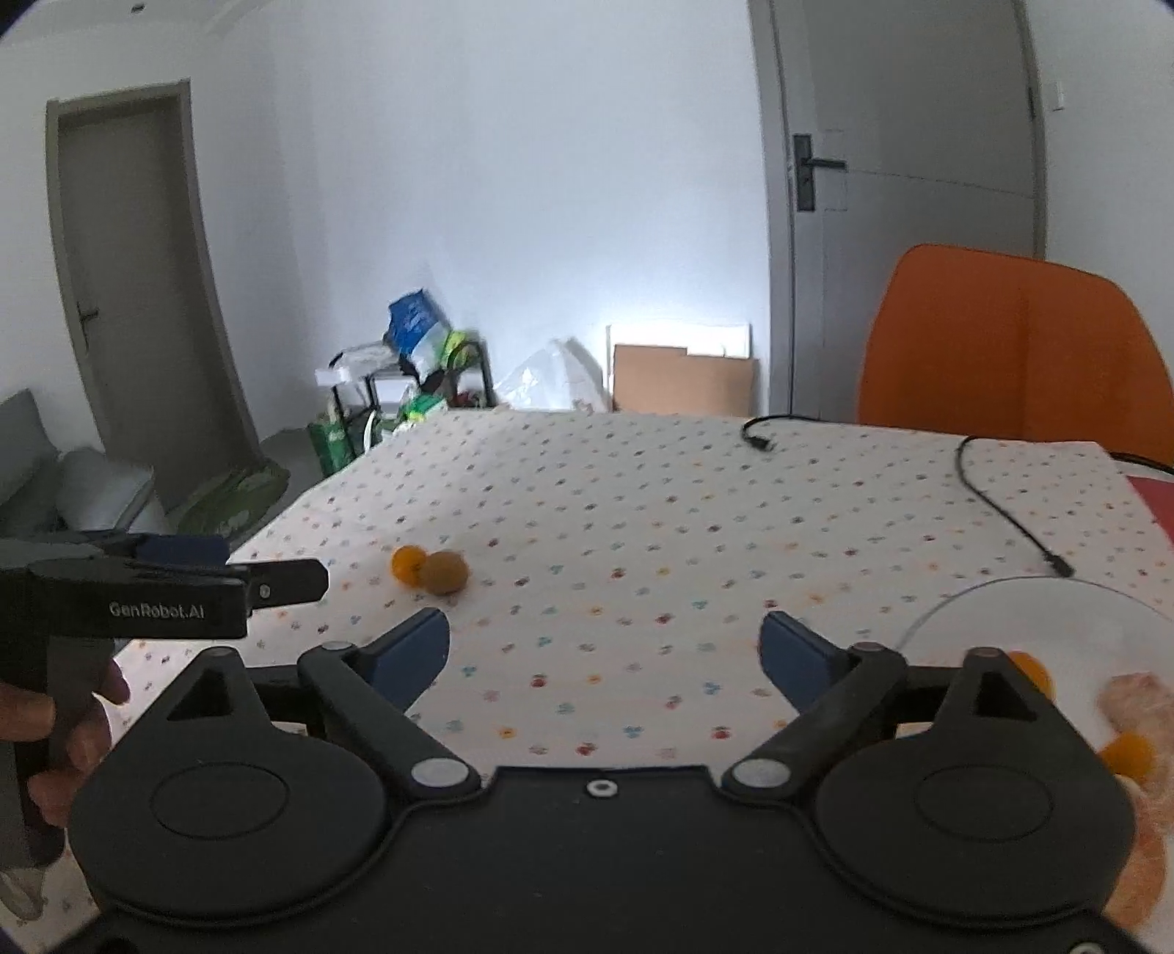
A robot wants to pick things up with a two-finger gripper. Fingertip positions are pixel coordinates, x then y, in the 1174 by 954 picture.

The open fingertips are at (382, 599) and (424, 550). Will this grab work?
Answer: Yes

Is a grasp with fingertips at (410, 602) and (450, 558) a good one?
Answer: Yes

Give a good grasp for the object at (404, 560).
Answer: [[367, 587], [500, 573]]

